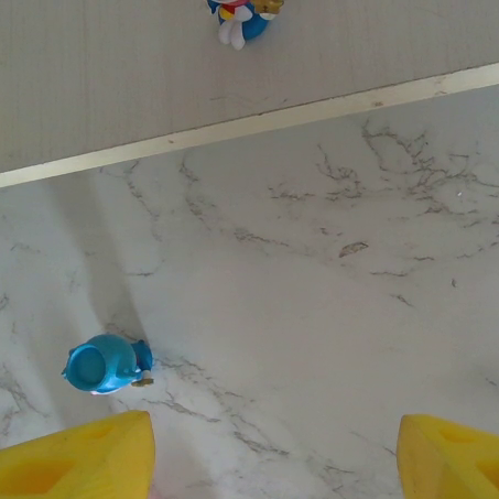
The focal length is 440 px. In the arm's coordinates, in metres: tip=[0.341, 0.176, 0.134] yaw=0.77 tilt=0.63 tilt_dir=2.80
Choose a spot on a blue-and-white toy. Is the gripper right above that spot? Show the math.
Blue-and-white toy: pixel (242, 17)
Where the gripper would land: (353, 374)
Offset right in the image: about -0.027 m
Offset up in the image: about 0.135 m
Image right, in the arm's axes = (cos(yaw), sin(yaw)) = (cos(0.77), sin(0.77)) = (0.718, 0.696)
Image up, in the arm's axes = (-sin(yaw), cos(yaw)) = (-0.696, 0.718)
Move = offset right * image right + offset up * image up = -0.027 * (0.718, 0.696) + 0.135 * (-0.696, 0.718) = (-0.113, 0.078) m
Target = tip + move = (0.341, 0.176) + (-0.113, 0.078) = (0.228, 0.254) m
Distance to move = sqrt((-0.113)^2 + 0.078^2) = 0.137 m
Lined up (within 0.02 m)? 0.137 >= 0.02, so no
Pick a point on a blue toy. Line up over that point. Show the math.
Blue toy: pixel (106, 365)
Where the gripper would land: (353, 374)
Offset right in the image: about -0.107 m
Offset up in the image: about 0.005 m
Image right, in the arm's axes = (cos(yaw), sin(yaw)) = (cos(0.77), sin(0.77)) = (0.718, 0.696)
Image up, in the arm's axes = (-sin(yaw), cos(yaw)) = (-0.696, 0.718)
Move = offset right * image right + offset up * image up = -0.107 * (0.718, 0.696) + 0.005 * (-0.696, 0.718) = (-0.080, -0.071) m
Target = tip + move = (0.341, 0.176) + (-0.080, -0.071) = (0.261, 0.105) m
Distance to move = sqrt((-0.080)^2 + (-0.071)^2) = 0.107 m
Lined up already (within 0.02 m)? 0.107 >= 0.02, so no
